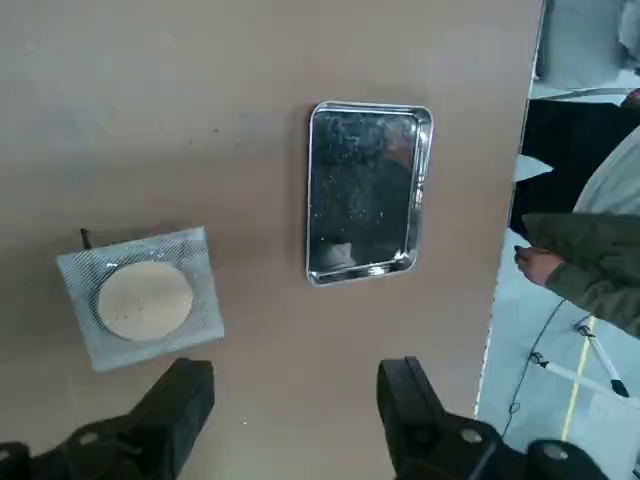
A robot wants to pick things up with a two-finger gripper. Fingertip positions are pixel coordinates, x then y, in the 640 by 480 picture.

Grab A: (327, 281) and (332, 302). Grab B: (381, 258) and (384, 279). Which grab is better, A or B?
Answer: B

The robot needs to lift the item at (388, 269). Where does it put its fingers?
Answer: [[405, 190], [428, 193]]

